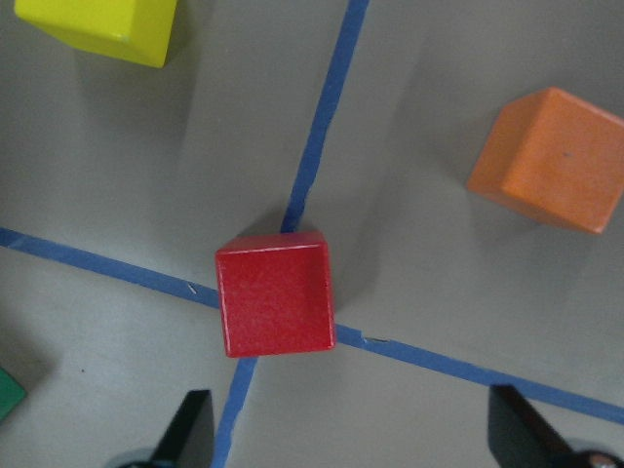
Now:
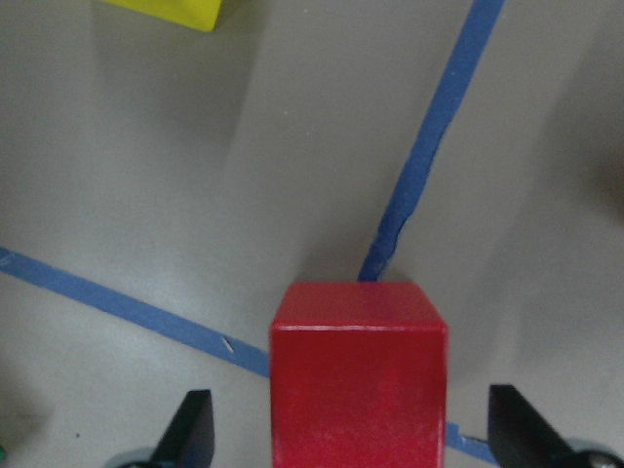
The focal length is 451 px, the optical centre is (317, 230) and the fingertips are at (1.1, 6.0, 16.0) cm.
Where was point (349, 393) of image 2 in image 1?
[270, 292]
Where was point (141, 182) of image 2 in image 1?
[119, 176]
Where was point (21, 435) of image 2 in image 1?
[39, 376]
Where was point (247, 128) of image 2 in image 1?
[192, 132]
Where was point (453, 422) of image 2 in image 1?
[357, 329]
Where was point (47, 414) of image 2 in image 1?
[58, 357]
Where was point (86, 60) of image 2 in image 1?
[72, 92]
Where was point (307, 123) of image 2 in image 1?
[235, 126]
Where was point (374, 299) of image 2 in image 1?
[288, 238]
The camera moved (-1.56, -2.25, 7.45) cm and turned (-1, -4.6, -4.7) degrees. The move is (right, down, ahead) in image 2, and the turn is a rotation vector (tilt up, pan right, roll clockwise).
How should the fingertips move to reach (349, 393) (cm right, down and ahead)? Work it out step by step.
In image 1: (270, 292)
Lens distortion: small
Corrected for the turn = (270, 292) rotated by (1, 4.6, 4.7) degrees = (302, 281)
Parallax in y = 281 − 393 = -112 px
Pixels from centre = 281 − 230 = 51 px
Depth = (focal length × move down − pixels from centre × move ahead) ÷ parallax = (451 × (-2.25) − 51 × 7.45) ÷ (-112) = (-1014.75 − 379.95) ÷ (-112) = -1394.7 ÷ (-112) = 12.5 cm
Right of the camera = (x − centre x) × depth ÷ focal length = (349 − 317) × 12.5 ÷ 451 = 0.9 cm
Down from the camera = (y − centre y) × depth ÷ focal length = (393 − 230) × 12.5 ÷ 451 = 4.5 cm
From the fingertips = (right, down, depth) − fingertips = (0.9, 4.5, 12.5) − (1.1, 6.0, 16.0) = (-0.2, -1.5, -3.5) cm
Between the fingers? no
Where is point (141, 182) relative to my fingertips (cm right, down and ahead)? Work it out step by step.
In image 1: (119, 176)
Lens distortion: small
Corrected for the turn = (119, 176) rotated by (1, 4.6, 4.7) degrees = (166, 156)
Parallax in y = 156 − 182 = -26 px
Pixels from centre = 156 − 230 = -74 px
Depth = (focal length × move down − pixels from centre × move ahead) ÷ parallax = (451 × (-2.25) − (-74) × 7.45) ÷ (-26) = (-1014.75 − (-551.3)) ÷ (-26) = -463.45 ÷ (-26) = 17.8 cm
Right of the camera = (x − centre x) × depth ÷ focal length = (141 − 317) × 17.8 ÷ 451 = -6.9 cm
Down from the camera = (y − centre y) × depth ÷ focal length = (182 − 230) × 17.8 ÷ 451 = -1.9 cm
From the fingertips = (right, down, depth) − fingertips = (-6.9, -1.9, 17.8) − (1.1, 6.0, 16.0) = (-8.0, -7.9, 1.8) cm
Between the fingers? no
